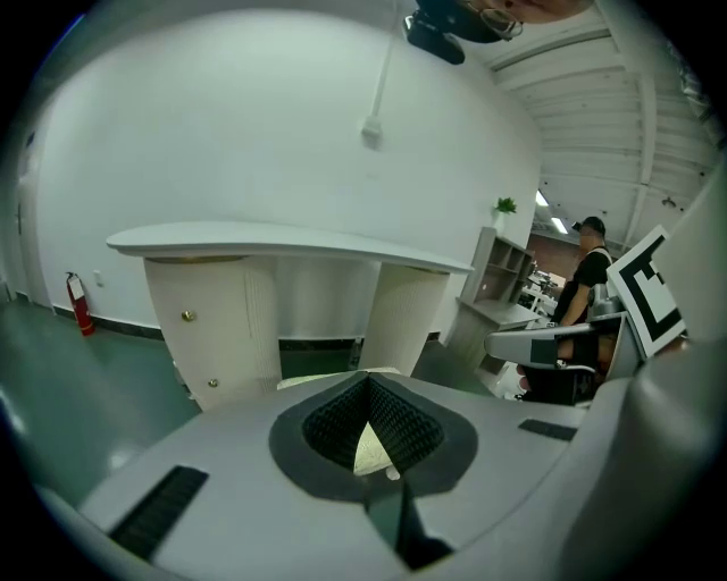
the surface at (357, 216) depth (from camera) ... 33.3 inches.
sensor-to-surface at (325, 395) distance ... 3.0 inches.
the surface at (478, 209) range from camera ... 42.5 inches.
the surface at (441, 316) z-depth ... 54.2 inches.
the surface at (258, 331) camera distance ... 16.8 inches.
